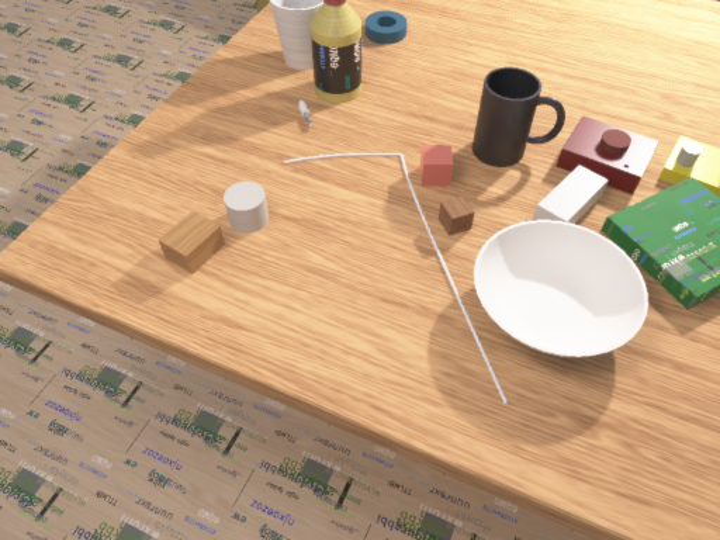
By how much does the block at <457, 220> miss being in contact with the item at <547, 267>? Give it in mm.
47mm.
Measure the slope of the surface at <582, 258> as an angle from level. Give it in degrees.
44°.
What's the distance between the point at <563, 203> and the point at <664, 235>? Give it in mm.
112mm.
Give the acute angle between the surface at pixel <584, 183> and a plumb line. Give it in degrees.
90°.
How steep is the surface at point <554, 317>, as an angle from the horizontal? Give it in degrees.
0°.
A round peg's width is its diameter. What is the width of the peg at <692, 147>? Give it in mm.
22mm.
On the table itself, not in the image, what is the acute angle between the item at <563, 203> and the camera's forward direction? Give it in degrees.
43°.
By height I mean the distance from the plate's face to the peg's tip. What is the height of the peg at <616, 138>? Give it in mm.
11mm.
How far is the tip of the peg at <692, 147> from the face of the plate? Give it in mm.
22mm.
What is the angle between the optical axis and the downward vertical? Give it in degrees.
38°.
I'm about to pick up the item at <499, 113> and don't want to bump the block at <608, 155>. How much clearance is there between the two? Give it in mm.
14mm.
